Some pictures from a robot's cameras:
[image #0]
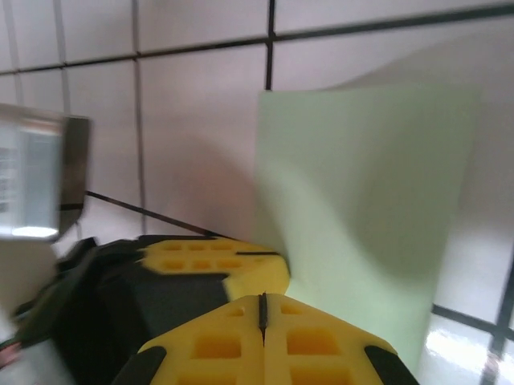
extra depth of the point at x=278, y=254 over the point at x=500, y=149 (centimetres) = 5.5
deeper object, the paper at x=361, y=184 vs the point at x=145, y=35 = point at x=145, y=35
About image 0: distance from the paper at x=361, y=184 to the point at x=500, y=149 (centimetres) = 4.5
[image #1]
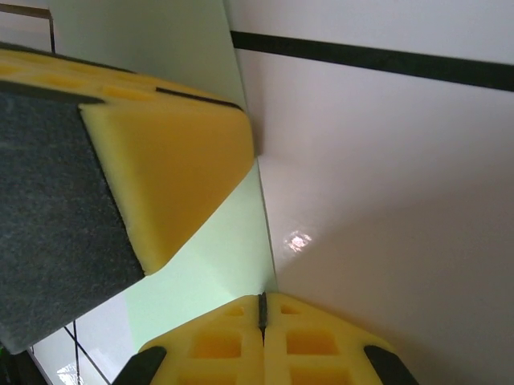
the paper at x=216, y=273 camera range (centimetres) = 10.7
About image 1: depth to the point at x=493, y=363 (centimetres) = 6.1
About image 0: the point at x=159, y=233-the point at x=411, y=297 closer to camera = point at x=411, y=297
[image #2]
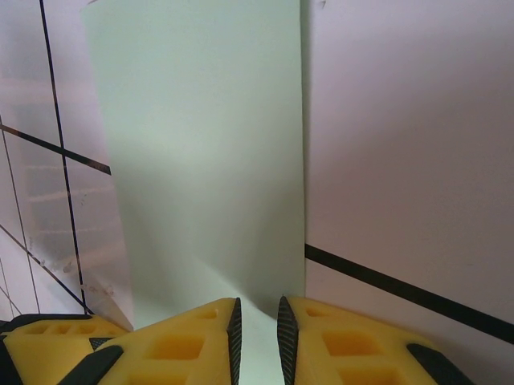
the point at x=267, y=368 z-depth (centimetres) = 10.4
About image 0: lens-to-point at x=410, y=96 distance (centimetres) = 11.0
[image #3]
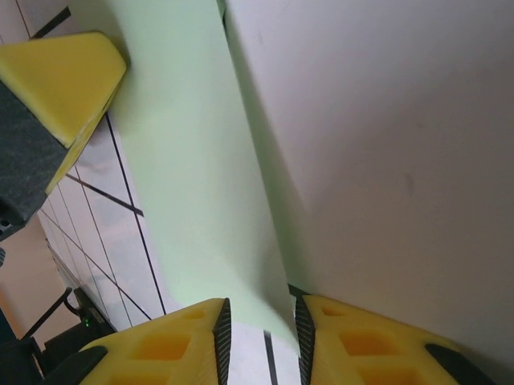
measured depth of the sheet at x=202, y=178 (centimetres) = 11.3
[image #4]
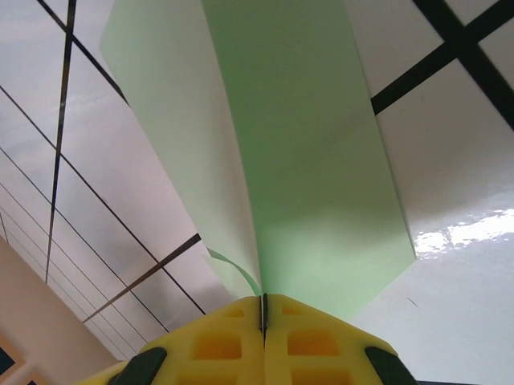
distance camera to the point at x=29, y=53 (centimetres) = 15.8
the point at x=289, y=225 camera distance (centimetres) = 11.3
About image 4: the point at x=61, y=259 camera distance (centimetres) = 38.8
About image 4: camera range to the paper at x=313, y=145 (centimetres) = 9.2
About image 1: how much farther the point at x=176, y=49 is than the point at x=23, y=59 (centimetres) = 2.7
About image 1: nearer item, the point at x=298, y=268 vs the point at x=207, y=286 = point at x=298, y=268
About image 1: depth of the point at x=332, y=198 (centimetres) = 7.4
